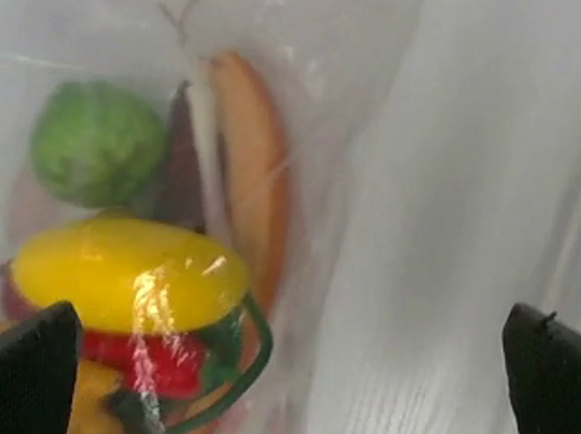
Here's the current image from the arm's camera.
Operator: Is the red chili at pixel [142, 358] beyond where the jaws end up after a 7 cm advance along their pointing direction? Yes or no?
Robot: yes
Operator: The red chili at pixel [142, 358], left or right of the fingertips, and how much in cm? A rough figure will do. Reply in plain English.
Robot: 7 cm left, more or less.
